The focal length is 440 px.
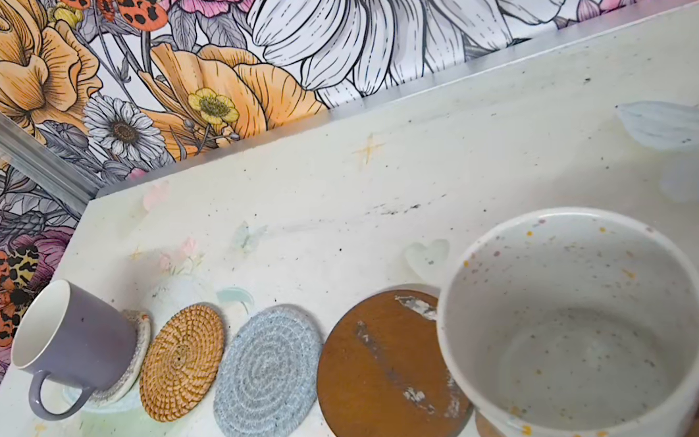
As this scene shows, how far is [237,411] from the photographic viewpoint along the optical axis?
33.6 centimetres

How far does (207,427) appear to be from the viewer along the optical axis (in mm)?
344

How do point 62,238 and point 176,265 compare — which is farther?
point 62,238

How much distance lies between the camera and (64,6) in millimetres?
469

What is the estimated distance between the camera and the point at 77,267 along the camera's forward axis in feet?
1.967

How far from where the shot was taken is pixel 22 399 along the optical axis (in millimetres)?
490

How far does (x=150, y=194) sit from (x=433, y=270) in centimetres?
44.4

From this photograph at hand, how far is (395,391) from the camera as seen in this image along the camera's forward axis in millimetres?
284

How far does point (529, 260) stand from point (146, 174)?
644 millimetres

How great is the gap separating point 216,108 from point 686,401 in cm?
52.9

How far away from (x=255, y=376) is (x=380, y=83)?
0.319 meters

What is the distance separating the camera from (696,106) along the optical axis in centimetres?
32.1

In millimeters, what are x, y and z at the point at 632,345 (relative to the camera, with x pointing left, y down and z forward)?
(-139, 61, 242)

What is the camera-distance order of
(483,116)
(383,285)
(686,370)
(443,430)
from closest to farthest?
(686,370), (443,430), (383,285), (483,116)

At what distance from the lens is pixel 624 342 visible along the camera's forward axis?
244 mm

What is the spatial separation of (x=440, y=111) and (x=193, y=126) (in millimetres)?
343

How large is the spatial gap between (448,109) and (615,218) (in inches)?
9.64

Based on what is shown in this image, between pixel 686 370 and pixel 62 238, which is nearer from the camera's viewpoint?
pixel 686 370

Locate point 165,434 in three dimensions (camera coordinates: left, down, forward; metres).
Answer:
(0.164, 0.180, 0.360)

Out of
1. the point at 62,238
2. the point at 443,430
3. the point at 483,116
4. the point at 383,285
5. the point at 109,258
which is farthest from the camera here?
the point at 62,238

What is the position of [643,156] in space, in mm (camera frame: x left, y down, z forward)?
(-182, -34, 317)

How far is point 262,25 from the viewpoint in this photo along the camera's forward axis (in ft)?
1.515
